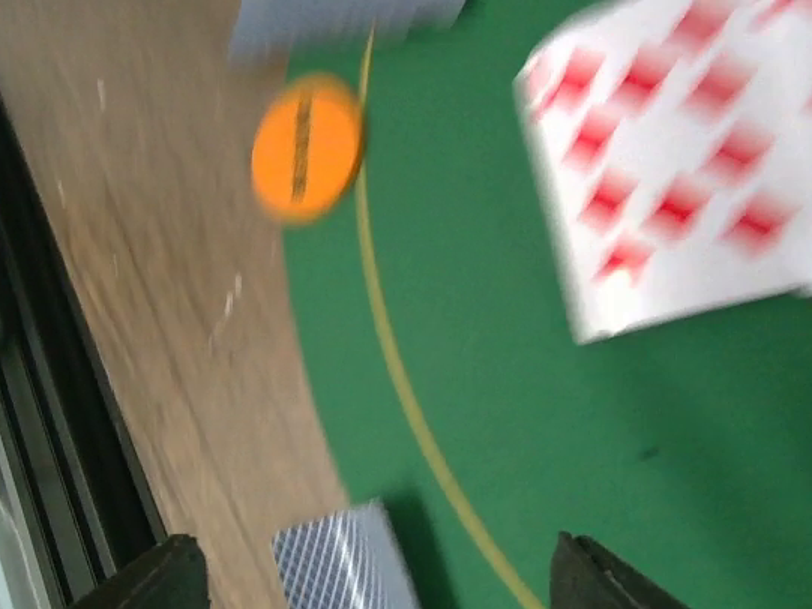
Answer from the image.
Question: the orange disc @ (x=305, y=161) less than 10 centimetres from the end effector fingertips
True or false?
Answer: False.

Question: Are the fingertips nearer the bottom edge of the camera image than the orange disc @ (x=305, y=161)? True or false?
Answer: True.

